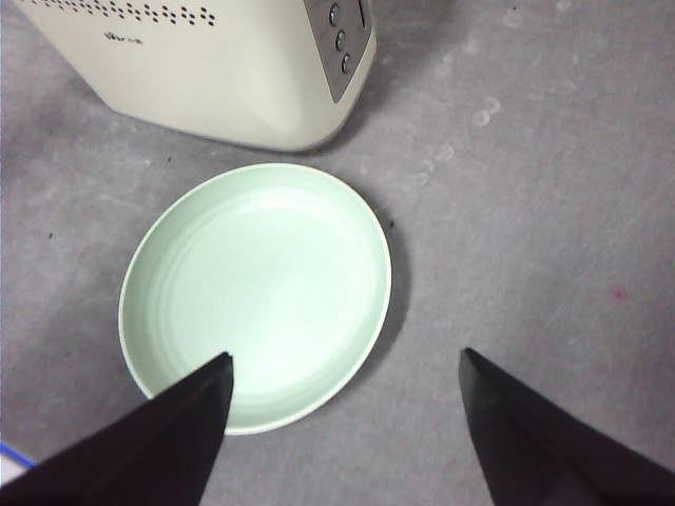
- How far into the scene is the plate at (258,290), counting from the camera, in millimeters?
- 356mm
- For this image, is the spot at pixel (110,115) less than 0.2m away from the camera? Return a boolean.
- false
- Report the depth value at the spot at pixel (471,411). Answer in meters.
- 0.110m
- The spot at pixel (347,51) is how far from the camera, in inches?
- 14.0in
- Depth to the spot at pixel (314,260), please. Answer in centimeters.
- 35.8cm
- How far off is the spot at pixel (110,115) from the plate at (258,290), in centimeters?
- 26.2cm
